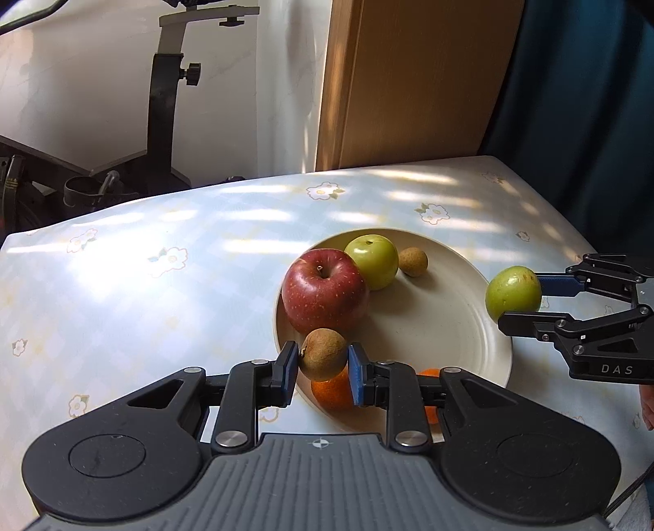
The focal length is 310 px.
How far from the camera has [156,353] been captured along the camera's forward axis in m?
0.213

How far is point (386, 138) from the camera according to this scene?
42.6cm

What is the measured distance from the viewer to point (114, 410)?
60 mm

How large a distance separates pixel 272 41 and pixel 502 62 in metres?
0.510

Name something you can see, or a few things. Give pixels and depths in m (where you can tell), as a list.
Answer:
- cream plate [457,327]: 0.246 m
- dark curtain [581,103]
- red apple [325,290]: 0.192 m
- green fruit [513,292]: 0.181 m
- small brown fruit [413,261]: 0.265 m

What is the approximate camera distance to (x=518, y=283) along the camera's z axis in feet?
0.591

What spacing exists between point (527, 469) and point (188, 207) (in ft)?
1.203

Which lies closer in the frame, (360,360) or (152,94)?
(360,360)

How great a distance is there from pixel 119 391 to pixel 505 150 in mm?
712

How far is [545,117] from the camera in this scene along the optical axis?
401mm

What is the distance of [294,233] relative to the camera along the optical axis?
0.310 metres

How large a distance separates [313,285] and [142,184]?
641 millimetres

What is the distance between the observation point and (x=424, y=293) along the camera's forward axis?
0.266 m

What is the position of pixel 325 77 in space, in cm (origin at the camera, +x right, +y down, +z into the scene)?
(0.5, -28.4, 37.1)

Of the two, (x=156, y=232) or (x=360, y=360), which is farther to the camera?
(x=156, y=232)

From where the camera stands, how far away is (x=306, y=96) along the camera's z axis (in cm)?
48.2

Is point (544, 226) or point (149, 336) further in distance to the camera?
point (544, 226)

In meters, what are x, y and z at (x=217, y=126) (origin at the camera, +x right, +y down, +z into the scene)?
(-0.331, -0.477, 0.853)
